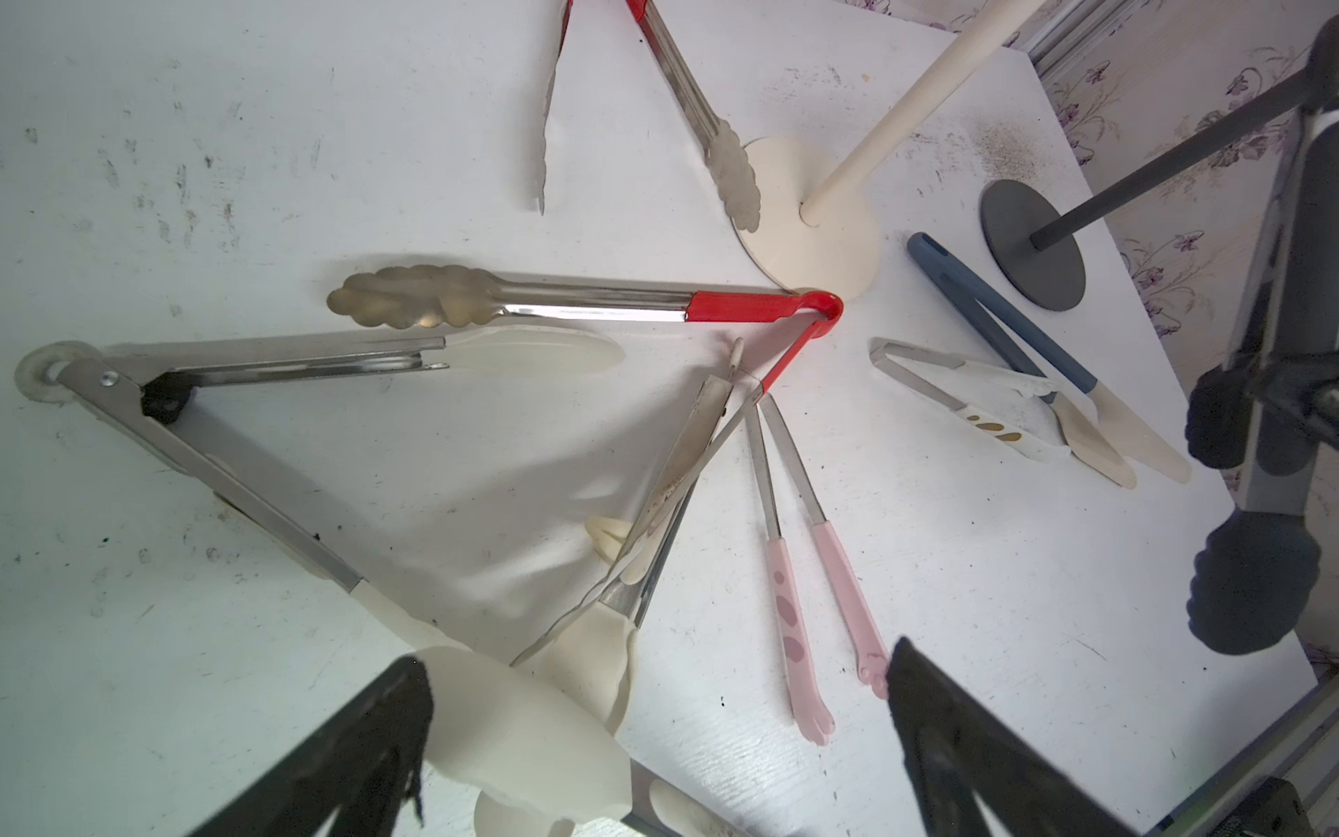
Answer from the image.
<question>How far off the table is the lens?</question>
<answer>25.4 cm</answer>
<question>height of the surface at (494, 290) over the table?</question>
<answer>2.8 cm</answer>
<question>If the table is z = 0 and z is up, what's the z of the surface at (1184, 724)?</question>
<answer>0.0 cm</answer>
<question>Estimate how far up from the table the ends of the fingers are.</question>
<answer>15.4 cm</answer>
